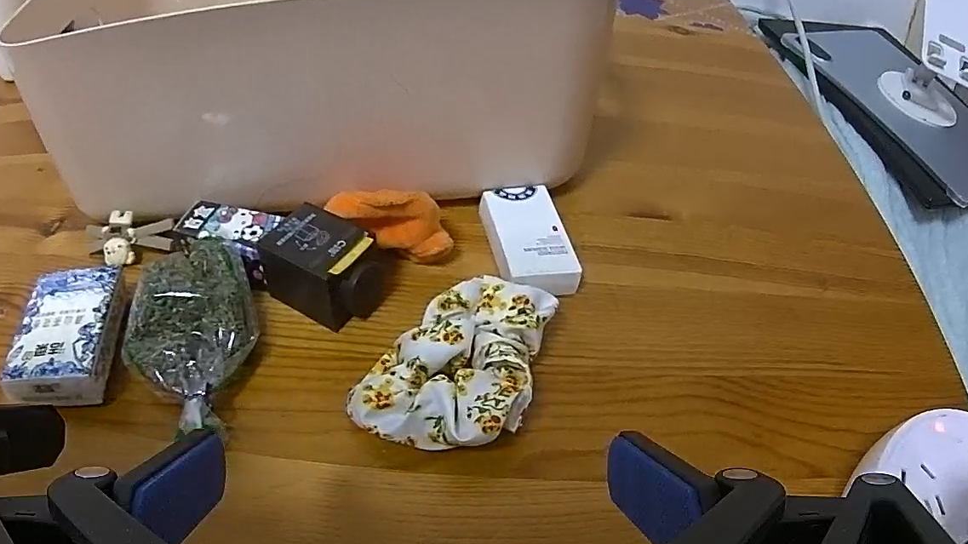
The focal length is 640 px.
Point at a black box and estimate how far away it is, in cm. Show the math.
Pixel: (323, 263)
Edge pixels: (266, 232), (382, 300)
Size in the image = sqrt((382 - 266)^2 + (300 - 232)^2) = 134 px
Actual size ≈ 5.6 cm
Depth = focal length * actual size / size in the image = 640 * 5.6 / 134 = 26.7 cm
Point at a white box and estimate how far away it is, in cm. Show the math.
Pixel: (525, 232)
Edge pixels: (493, 254), (565, 230)
Size in the image = sqrt((565 - 493)^2 + (254 - 230)^2) = 76 px
Actual size ≈ 3.5 cm
Depth = focal length * actual size / size in the image = 640 * 3.5 / 76 = 29.5 cm
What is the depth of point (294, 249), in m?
0.250
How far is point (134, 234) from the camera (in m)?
0.286
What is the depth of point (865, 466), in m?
0.182
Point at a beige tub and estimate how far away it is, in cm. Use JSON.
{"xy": [275, 55], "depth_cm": 23.4}
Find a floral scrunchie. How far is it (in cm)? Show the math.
Pixel: (455, 382)
Edge pixels: (394, 344), (531, 383)
Size in the image = sqrt((531 - 394)^2 + (383 - 344)^2) = 142 px
Actual size ≈ 5.3 cm
Depth = focal length * actual size / size in the image = 640 * 5.3 / 142 = 23.9 cm
